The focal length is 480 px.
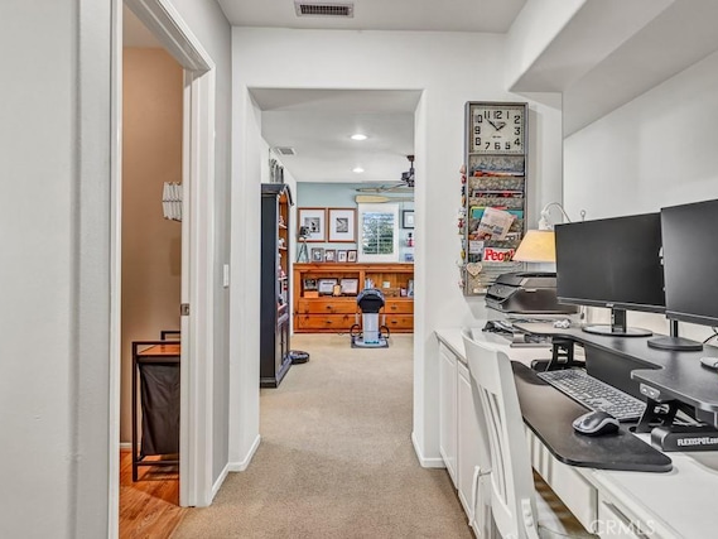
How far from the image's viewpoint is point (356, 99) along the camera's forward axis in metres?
3.00

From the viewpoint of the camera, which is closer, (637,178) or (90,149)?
(90,149)

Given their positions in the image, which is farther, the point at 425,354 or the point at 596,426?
the point at 425,354

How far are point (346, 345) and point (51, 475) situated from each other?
5.62m

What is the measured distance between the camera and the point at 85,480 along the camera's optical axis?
1291mm

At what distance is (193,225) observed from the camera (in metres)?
2.36

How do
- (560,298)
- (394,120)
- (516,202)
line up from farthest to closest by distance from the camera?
(394,120) → (516,202) → (560,298)

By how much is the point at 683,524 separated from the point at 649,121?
221 centimetres

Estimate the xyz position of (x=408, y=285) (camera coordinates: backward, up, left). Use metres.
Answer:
(-8.14, -0.28, -0.83)

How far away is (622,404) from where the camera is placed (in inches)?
53.7

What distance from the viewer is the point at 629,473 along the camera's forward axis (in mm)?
949

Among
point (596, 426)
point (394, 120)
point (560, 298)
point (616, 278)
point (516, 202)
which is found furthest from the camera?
point (394, 120)

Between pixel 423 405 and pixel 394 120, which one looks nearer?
pixel 423 405

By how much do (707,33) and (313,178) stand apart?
252 inches

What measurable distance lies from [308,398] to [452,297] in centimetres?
194

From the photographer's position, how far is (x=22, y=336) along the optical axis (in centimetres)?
123

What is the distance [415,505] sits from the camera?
7.76ft

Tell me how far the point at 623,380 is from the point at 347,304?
253 inches

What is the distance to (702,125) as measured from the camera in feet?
6.64

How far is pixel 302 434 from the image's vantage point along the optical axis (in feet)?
11.0

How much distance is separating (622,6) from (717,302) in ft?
4.07

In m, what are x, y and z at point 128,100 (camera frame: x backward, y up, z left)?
(-3.13, 1.08, 1.47)

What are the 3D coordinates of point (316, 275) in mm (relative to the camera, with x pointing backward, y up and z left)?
(-8049, -106, 708)
